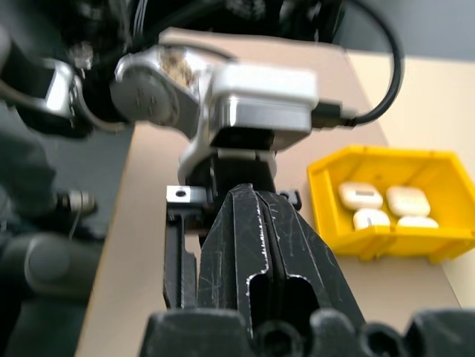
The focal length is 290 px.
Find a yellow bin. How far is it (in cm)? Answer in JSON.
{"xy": [436, 172], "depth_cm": 36.4}
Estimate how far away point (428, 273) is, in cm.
33.8
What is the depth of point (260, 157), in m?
0.16
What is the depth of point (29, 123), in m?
0.28
